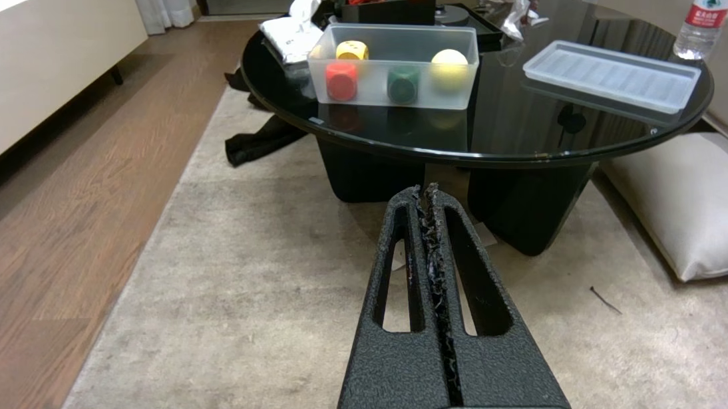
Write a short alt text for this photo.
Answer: Black gripper facing a round glossy black table
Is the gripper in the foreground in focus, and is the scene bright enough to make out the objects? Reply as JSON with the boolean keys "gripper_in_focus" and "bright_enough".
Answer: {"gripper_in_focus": true, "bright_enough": true}
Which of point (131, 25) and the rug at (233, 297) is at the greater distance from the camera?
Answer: Point (131, 25)
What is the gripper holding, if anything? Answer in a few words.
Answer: Nothing
